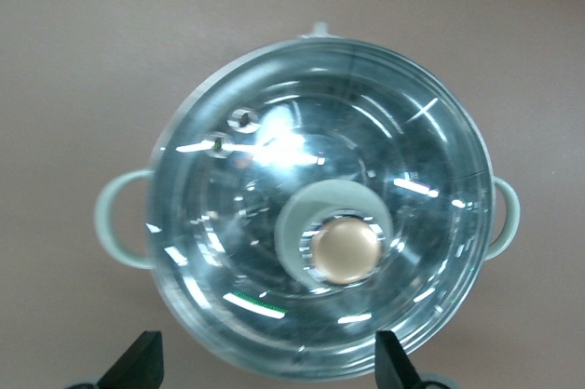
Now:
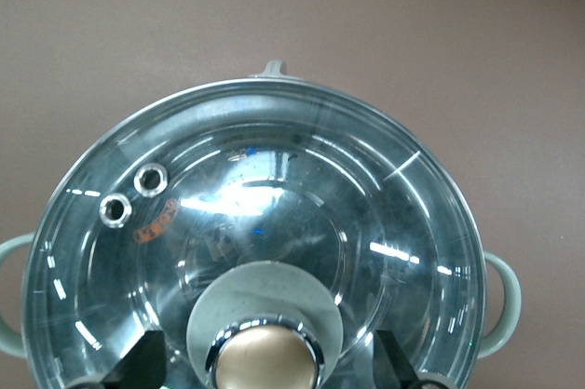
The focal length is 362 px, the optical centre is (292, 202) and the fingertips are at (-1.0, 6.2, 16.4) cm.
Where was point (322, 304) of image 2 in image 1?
[377, 209]
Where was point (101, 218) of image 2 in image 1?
[206, 152]
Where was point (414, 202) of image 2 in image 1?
[436, 138]
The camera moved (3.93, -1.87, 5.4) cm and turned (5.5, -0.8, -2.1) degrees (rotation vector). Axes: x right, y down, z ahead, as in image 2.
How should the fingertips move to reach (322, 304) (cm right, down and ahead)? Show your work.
Match in image 1: (377, 209)
Lens distortion: small
With the camera's turn undone = (377, 209) rotated by (-5.5, 0.8, 2.1) degrees = (382, 247)
Shift in x = 382 − 322 = 60 px
Pixels from centre = 382 − 292 = 90 px
Depth = (focal length × move right − pixels from centre × move ahead) / shift = (362 × 3.93 − 90 × 5.4) / 60 = (1422.66 − 486) / 60 = 936.66 / 60 = 15.6 cm
Right of the camera = (x − centre x) × depth / focal length = (322 − 292) × 15.6 / 362 = 1.3 cm
Down from the camera = (y − centre y) × depth / focal length = (304 − 202) × 15.6 / 362 = 4.4 cm
Offset = (right, down, depth) − fingertips = (1.3, 4.4, 15.6) − (-1.0, 6.2, 16.4) = (2.3, -1.8, -0.8) cm
Between the fingers? no
